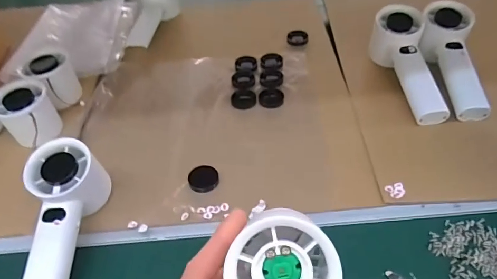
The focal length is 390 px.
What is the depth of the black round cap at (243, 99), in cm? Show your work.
Endpoints: (230, 99), (256, 99)
Real size ≈ 3.1 cm
Size in pixels = 256 - 230 = 26 px
Depth = focal length × real size / size in pixels = 390 × 3.1 / 26 = 46.5 cm
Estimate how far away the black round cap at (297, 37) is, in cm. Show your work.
Endpoints: (286, 38), (308, 38)
Real size ≈ 3.1 cm
Size in pixels = 308 - 286 = 22 px
Depth = focal length × real size / size in pixels = 390 × 3.1 / 22 = 55.0 cm
